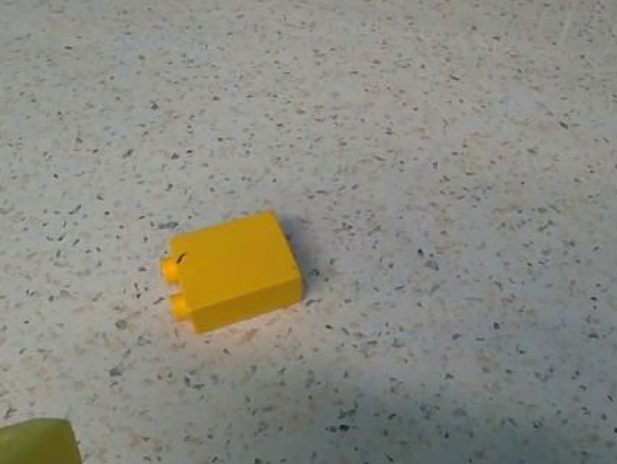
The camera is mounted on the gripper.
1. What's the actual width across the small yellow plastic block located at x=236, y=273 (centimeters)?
3.8 cm
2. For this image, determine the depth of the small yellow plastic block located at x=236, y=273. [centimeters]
18.7 cm
